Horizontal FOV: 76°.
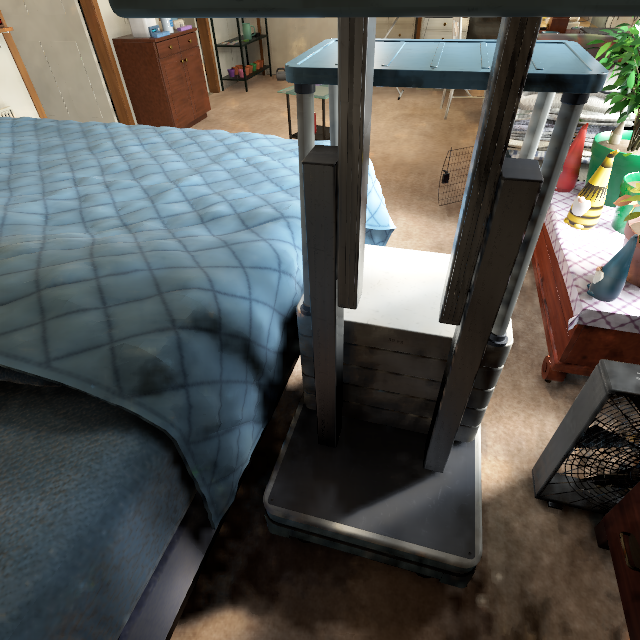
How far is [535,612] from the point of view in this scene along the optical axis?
3.471 feet

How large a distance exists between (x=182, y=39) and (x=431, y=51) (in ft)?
12.931

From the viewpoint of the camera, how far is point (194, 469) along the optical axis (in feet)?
2.350

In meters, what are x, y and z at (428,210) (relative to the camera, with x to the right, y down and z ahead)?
(0.718, -0.725, 2.716)

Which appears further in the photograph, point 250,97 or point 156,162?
point 250,97

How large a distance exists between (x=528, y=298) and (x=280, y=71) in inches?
202.82

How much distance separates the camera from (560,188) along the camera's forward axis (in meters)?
1.926

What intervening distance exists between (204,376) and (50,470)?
257 mm

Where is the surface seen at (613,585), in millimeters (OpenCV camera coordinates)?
(785, 710, 1098)

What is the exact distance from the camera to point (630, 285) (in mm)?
1397

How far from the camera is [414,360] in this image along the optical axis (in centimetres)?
102.0

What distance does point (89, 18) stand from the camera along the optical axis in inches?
132.21

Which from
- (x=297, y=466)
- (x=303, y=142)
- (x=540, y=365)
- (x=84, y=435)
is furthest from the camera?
(x=540, y=365)

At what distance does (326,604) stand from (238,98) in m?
5.348

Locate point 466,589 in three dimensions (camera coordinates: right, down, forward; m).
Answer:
(0.393, 0.723, 1.100)

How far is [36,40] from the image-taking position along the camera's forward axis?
352.6cm

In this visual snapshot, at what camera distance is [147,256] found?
88.4cm

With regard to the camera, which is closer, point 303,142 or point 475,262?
point 475,262

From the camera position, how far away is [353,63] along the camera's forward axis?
544mm

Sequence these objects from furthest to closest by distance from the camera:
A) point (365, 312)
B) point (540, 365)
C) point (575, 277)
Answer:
point (540, 365) → point (575, 277) → point (365, 312)

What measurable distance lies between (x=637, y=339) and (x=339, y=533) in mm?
1147

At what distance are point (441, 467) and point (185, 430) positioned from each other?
723 millimetres

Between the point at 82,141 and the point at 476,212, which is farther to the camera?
the point at 82,141
